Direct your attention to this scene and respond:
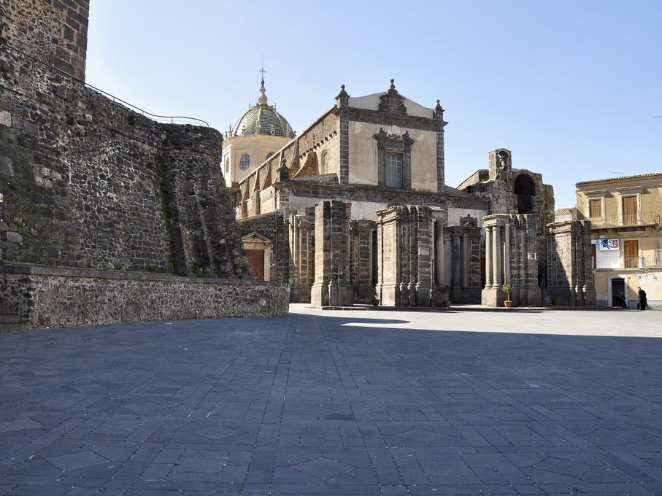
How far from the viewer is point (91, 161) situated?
14914 millimetres

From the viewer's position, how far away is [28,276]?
1030 centimetres

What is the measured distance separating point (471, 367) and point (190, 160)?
43.9 feet

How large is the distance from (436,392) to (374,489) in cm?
257

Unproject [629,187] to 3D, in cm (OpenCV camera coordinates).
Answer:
(2013, -407, 3864)

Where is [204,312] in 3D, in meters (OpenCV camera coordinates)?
(-3.47, 1.76, 15.42)

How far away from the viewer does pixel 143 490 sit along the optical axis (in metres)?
2.69

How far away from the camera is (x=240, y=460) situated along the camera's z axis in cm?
316

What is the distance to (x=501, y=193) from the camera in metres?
40.3

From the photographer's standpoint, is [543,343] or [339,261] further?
[339,261]

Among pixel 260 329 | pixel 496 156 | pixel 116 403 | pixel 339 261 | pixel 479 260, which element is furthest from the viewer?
pixel 496 156

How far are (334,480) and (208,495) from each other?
0.64m

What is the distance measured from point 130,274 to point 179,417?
30.4 ft

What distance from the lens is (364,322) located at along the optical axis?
15.3 meters

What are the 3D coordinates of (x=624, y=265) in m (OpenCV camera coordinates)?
(18.77, 1.09, 36.64)

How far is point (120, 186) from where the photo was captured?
15736 mm

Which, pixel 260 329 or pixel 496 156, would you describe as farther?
pixel 496 156

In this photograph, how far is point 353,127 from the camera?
3666 centimetres

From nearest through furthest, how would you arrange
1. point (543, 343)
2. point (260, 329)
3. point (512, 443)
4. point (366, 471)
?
1. point (366, 471)
2. point (512, 443)
3. point (543, 343)
4. point (260, 329)

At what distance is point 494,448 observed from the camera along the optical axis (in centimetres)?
346

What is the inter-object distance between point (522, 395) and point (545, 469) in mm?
2092

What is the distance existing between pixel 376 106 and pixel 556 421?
115ft
